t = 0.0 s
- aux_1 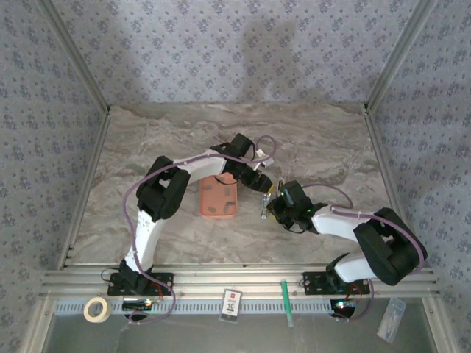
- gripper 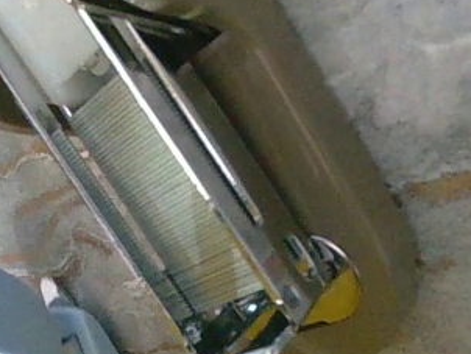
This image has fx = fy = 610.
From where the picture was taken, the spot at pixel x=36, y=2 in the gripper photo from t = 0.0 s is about 6 centimeters away.
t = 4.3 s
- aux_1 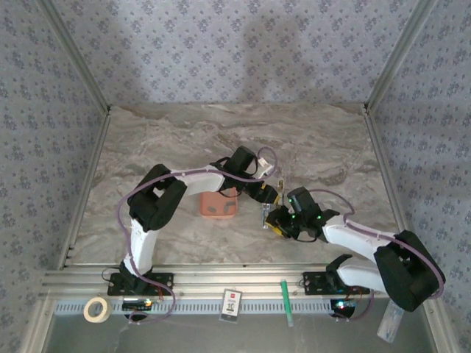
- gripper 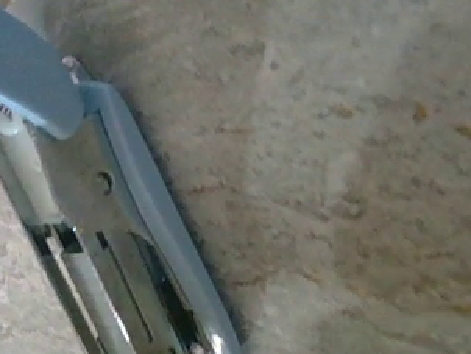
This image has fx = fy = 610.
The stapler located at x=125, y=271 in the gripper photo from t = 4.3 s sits 9 centimeters from the camera.
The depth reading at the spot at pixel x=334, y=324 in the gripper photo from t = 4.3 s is 9 centimeters.
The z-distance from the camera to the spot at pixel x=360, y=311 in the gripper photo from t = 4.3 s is 9 centimeters.
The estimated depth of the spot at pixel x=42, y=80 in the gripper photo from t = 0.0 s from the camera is 6 centimeters.
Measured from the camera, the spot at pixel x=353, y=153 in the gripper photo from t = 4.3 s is 8 centimeters away.
